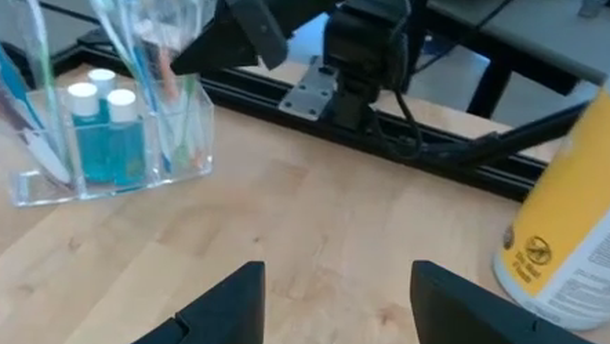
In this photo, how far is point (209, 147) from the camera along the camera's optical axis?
1.510 feet

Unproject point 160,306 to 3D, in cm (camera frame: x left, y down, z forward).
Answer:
(11.0, 10.2, 33.2)

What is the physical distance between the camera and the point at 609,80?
312 mm

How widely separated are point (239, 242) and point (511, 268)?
0.24 m

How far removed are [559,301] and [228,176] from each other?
0.32m

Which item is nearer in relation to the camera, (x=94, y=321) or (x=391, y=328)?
(x=94, y=321)

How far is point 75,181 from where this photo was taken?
398 millimetres

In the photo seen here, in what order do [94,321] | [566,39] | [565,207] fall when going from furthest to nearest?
1. [566,39]
2. [565,207]
3. [94,321]

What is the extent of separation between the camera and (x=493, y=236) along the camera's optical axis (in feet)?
1.50

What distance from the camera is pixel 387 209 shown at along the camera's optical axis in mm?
465

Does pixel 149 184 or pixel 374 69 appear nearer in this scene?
pixel 149 184

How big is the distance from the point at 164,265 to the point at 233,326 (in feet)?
1.03

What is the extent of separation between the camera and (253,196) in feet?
1.47

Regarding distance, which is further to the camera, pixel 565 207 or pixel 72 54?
pixel 72 54

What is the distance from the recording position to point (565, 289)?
355 millimetres

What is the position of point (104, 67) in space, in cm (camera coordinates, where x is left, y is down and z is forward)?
(27.0, -14.0, 60.0)

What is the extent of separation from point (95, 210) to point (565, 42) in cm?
77.5

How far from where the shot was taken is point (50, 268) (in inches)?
13.45

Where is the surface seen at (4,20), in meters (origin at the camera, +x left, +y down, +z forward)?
(1.743, -0.879, 2.583)

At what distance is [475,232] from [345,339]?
0.20 meters

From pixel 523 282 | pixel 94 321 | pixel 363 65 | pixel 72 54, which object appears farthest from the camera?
pixel 72 54

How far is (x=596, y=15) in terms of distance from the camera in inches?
36.90

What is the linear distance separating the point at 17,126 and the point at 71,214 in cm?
8.6
